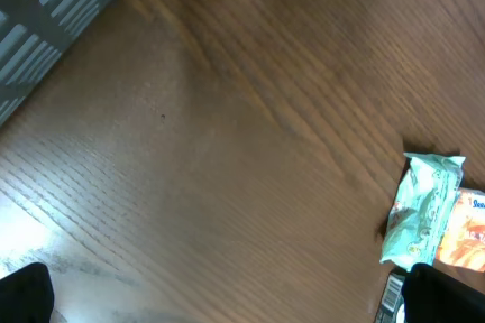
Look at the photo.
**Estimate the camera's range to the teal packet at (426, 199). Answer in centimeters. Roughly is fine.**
About 33cm

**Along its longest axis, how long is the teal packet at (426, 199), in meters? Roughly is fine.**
About 0.11m

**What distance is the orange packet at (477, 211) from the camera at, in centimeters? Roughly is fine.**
About 35cm

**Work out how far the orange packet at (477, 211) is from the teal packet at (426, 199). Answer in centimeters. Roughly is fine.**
About 6cm

